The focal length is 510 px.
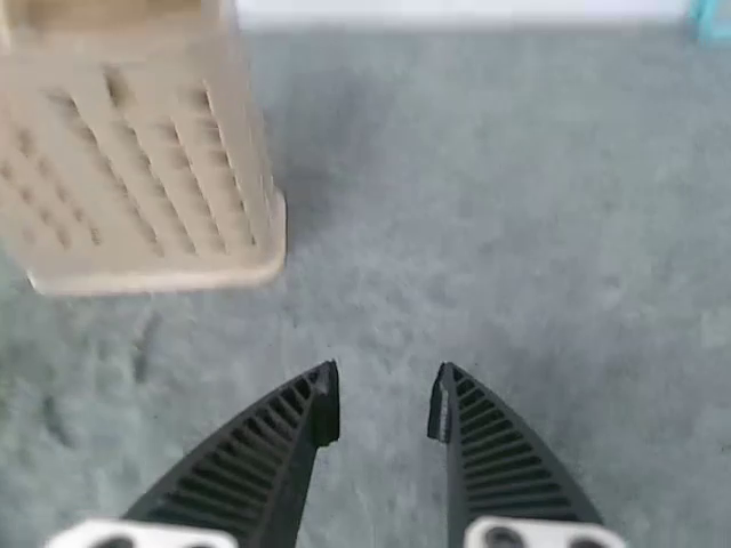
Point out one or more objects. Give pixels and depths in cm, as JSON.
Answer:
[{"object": "basket", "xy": [127, 171], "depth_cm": 22.1}]

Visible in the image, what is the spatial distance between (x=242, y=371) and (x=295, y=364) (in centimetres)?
2.7

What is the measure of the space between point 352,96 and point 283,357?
0.21m

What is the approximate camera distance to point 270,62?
0.41 meters

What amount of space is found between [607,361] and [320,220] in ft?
0.59

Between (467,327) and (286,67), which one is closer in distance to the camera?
(467,327)

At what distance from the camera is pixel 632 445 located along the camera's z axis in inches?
9.66

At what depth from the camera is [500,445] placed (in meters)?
0.10

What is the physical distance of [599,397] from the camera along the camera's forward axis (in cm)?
25.7

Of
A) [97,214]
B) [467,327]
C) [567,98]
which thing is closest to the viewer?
[97,214]

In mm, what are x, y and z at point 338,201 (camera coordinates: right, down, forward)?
(-25, -47, 325)

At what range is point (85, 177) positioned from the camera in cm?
22.1

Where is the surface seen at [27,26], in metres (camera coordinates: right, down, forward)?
(-0.115, -0.082, 0.168)

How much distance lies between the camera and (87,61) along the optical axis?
0.18 meters

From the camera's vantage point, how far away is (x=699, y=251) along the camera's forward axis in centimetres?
30.2

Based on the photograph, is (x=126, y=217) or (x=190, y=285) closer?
(x=126, y=217)

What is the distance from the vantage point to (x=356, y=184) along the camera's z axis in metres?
0.33

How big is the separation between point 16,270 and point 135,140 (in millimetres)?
157
